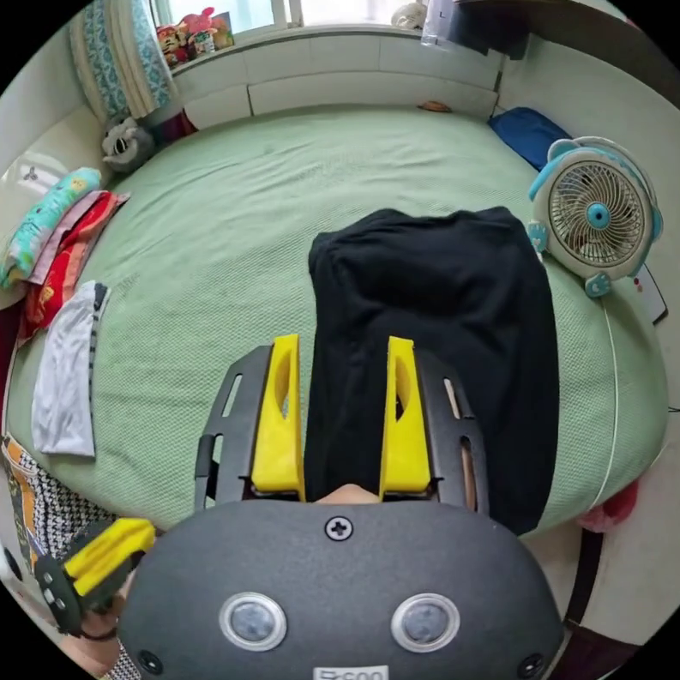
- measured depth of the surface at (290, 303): 34.9 centimetres
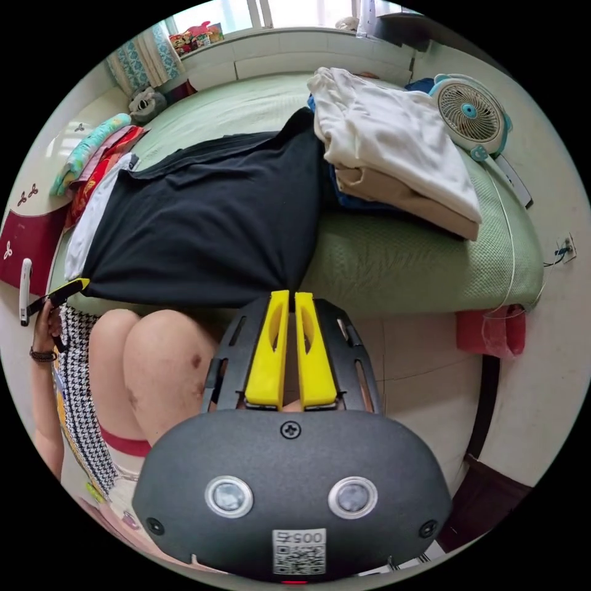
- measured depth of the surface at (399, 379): 56.9 centimetres
